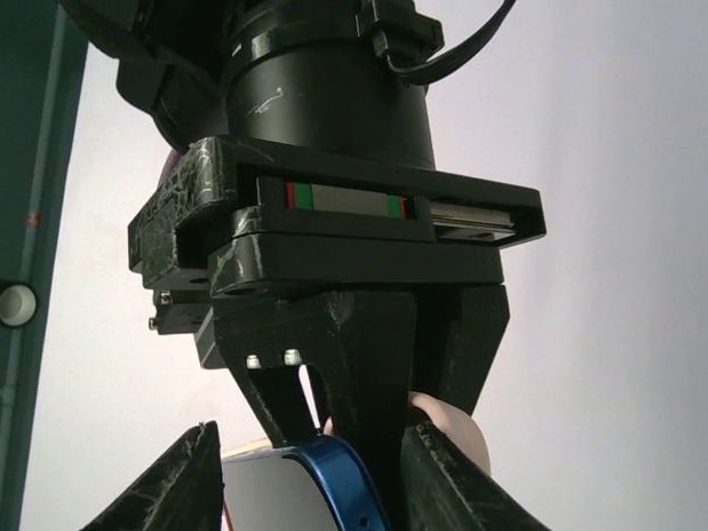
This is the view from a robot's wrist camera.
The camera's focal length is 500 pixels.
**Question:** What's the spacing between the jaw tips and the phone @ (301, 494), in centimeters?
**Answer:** roughly 1.2cm

